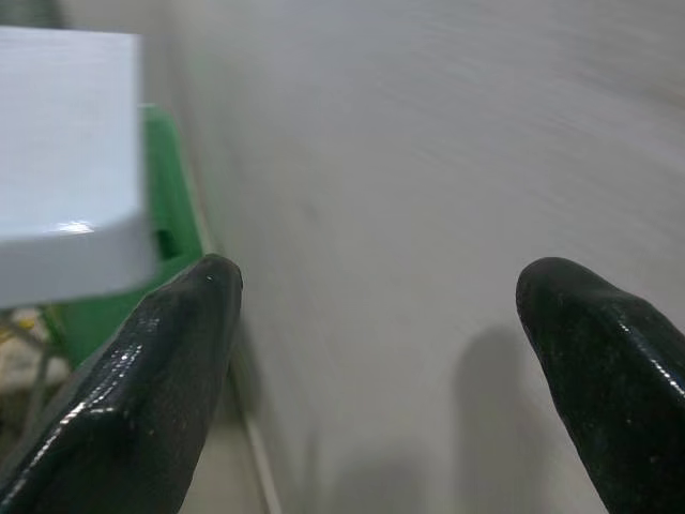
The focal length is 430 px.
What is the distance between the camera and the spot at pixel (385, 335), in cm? 25.1 centimeters
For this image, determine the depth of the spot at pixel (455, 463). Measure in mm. 204 millimeters
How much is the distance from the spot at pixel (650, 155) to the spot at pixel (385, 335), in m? 0.170 meters
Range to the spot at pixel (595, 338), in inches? 2.9 inches
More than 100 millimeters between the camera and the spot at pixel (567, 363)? No
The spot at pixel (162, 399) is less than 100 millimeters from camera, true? Yes
